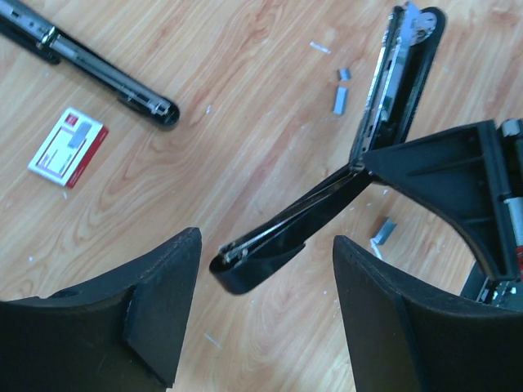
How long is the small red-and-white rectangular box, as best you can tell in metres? 0.068 meters
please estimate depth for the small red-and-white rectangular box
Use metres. 0.297 meters
